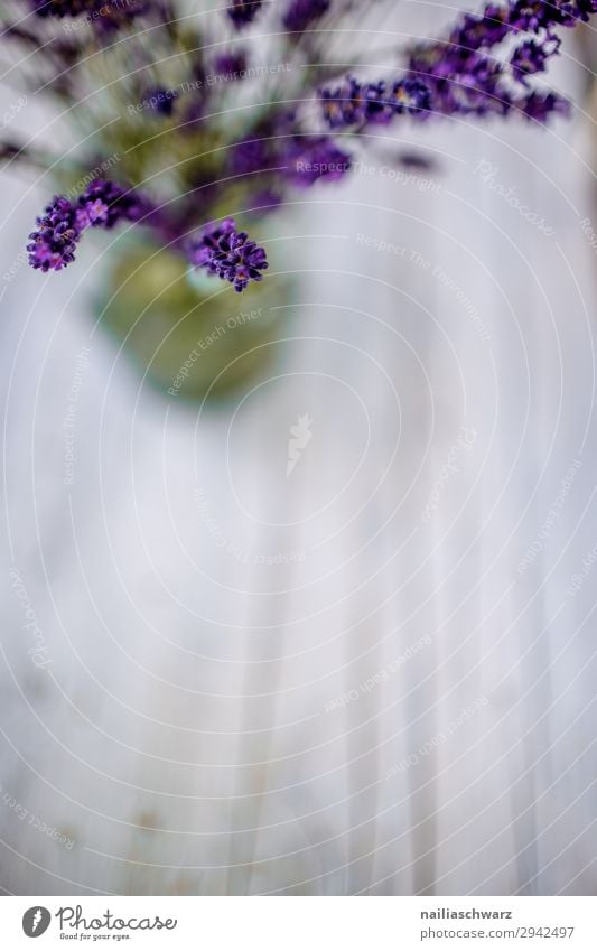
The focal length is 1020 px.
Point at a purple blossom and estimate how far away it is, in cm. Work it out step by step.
Pixel: (76, 221)
Edge pixels: (29, 254), (130, 192)
Size in the image = sqrt((130 - 29)^2 + (254 - 192)^2) = 119 px
Actual size: about 4.3 cm
Distance = focal length * actual size / size in the image = 1020 * 4.3 / 119 = 36.9 cm
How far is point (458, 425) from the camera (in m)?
0.37
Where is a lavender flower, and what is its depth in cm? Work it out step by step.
Pixel: (229, 254)
Edge pixels: (198, 239), (262, 274)
Size in the image = sqrt((262 - 198)^2 + (274 - 239)^2) = 73 px
Actual size: about 2.6 cm
Distance = focal length * actual size / size in the image = 1020 * 2.6 / 73 = 36.3 cm
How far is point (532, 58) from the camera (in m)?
0.37
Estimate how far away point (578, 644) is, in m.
0.36
